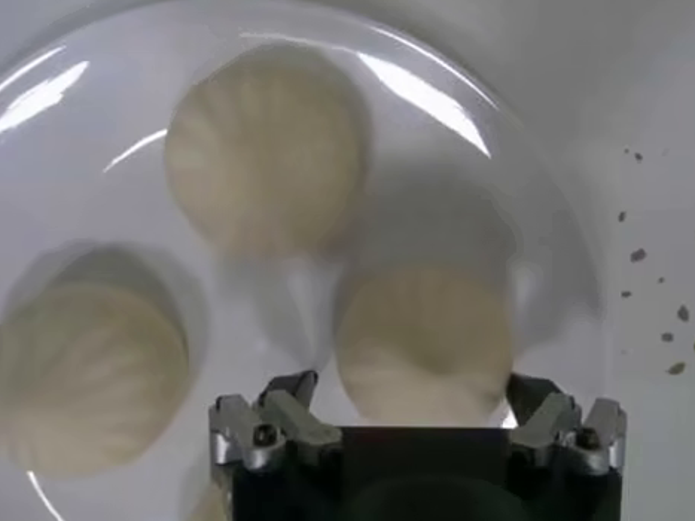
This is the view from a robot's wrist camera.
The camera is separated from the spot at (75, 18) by 22.5 cm.
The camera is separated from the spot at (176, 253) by 22.9 cm.
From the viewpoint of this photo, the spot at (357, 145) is 21.1 cm away.
